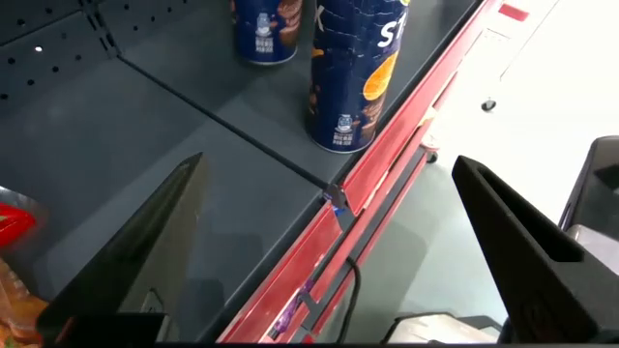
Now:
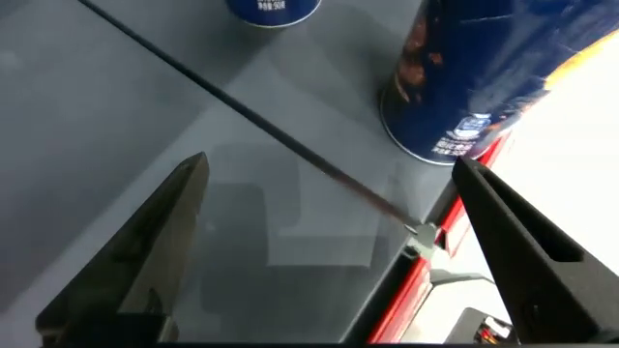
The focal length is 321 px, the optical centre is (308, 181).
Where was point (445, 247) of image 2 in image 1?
[342, 198]
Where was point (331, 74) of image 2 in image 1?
[279, 107]
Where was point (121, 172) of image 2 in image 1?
[150, 157]
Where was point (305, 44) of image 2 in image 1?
[264, 91]
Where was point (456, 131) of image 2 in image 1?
[339, 127]
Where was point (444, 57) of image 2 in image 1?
[321, 87]
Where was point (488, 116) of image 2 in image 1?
[349, 116]
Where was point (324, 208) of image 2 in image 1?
[270, 175]
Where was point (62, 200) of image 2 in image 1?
[114, 171]
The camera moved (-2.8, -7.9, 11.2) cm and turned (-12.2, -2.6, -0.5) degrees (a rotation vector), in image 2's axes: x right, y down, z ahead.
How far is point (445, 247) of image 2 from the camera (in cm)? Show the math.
Same point in image 1: (342, 198)
Lens distortion: small
With the camera's turn undone = (342, 198) rotated by (12.2, 2.6, 0.5) degrees = (357, 129)
Parallax in y = 129 - 247 = -118 px
Pixels from centre = 129 - 181 = -52 px
Depth = (focal length * move down - pixels from centre * move ahead) / parallax = (321 * (-7.9) - (-52) * 11.2) / (-118) = (-2535.9 - (-582.4)) / (-118) = -1953.5 / (-118) = 16.6 cm
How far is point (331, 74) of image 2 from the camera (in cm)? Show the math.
Same point in image 1: (279, 107)
Lens distortion: small
With the camera's turn undone = (279, 107) rotated by (12.2, 2.6, 0.5) degrees = (293, 30)
Parallax in y = 30 - 74 = -44 px
Pixels from centre = 30 - 181 = -151 px
Depth = (focal length * move down - pixels from centre * move ahead) / parallax = (321 * (-7.9) - (-151) * 11.2) / (-44) = (-2535.9 - (-1691.2)) / (-44) = -844.7 / (-44) = 19.2 cm
